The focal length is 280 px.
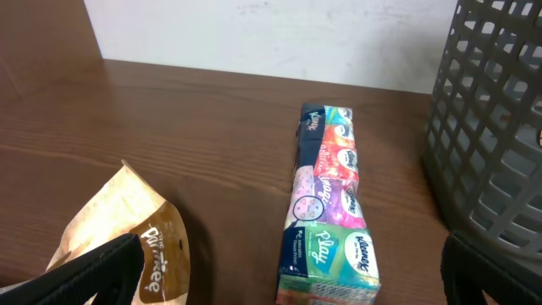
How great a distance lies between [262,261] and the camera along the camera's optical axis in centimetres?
26.2

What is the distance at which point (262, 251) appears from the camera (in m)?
0.272

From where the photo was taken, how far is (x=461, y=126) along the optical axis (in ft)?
0.898

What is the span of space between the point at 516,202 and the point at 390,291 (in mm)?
124

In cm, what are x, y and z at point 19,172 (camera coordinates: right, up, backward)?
(-32.5, -2.4, -34.9)

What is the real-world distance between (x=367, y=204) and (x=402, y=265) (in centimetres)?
7.9

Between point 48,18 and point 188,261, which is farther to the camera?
point 48,18

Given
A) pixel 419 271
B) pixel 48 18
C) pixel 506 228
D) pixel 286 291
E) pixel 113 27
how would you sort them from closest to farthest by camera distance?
pixel 286 291
pixel 506 228
pixel 419 271
pixel 48 18
pixel 113 27

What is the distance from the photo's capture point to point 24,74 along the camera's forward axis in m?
0.506

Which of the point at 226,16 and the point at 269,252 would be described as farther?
the point at 226,16

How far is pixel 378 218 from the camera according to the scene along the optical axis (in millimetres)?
309

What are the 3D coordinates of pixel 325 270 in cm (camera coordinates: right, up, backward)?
(3.8, -8.4, -19.6)

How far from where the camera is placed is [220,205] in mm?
316

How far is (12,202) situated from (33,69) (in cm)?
34.5

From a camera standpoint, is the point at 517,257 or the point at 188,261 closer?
the point at 188,261

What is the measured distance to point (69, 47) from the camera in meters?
0.586

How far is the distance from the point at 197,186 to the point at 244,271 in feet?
0.416

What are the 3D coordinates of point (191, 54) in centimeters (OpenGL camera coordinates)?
(-18.6, 22.7, -63.1)

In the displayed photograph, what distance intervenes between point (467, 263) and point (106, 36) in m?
0.786

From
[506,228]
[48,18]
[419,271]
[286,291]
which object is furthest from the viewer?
[48,18]

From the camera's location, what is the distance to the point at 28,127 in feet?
1.410

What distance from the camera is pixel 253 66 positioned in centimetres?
61.9

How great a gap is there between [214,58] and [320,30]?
9.52 inches
